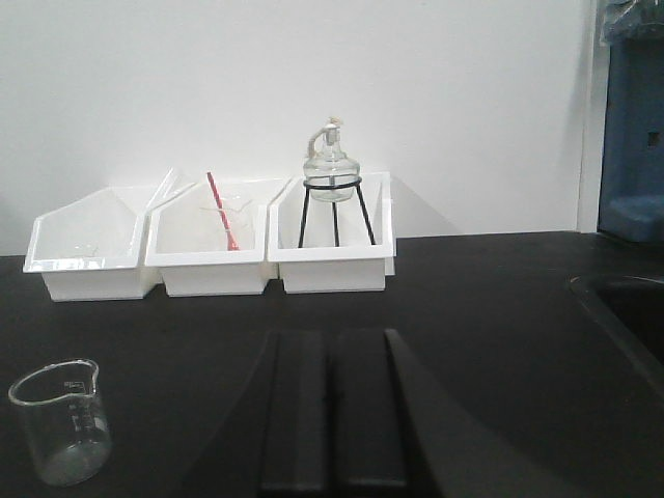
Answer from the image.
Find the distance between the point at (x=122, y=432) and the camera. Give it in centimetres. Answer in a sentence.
Seen from the camera, the point at (x=122, y=432) lies at a depth of 41 cm.
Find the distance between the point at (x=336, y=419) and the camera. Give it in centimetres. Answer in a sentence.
Seen from the camera, the point at (x=336, y=419) lies at a depth of 8 cm.
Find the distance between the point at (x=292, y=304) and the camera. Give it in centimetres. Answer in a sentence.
Seen from the camera, the point at (x=292, y=304) lies at a depth of 61 cm.
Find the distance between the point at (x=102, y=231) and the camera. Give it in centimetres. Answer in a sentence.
Seen from the camera, the point at (x=102, y=231) lies at a depth of 79 cm.
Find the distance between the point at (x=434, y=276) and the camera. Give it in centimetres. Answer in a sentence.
Seen from the camera, the point at (x=434, y=276) lies at a depth of 66 cm.
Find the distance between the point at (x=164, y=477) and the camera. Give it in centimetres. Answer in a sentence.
Seen from the camera, the point at (x=164, y=477) lies at a depth of 36 cm.
